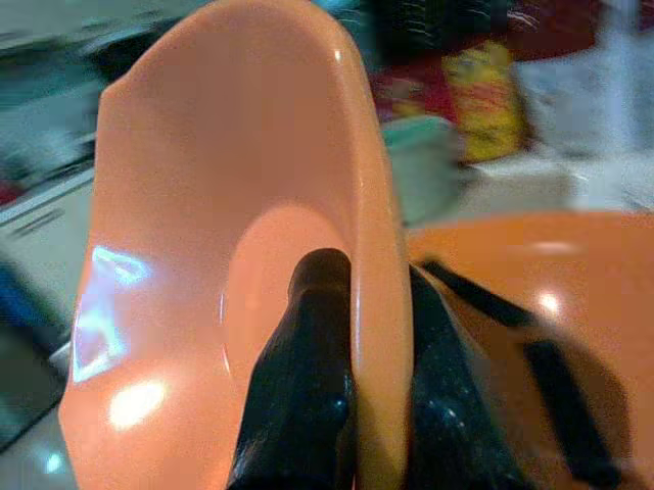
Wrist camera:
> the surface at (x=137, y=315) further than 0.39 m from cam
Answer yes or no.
no
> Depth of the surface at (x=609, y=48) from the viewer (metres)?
approx. 0.322 m
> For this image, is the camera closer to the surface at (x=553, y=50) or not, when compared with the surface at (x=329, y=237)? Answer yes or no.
no
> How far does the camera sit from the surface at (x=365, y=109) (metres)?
approx. 0.071 m
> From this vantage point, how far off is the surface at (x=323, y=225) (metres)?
approx. 0.131 m
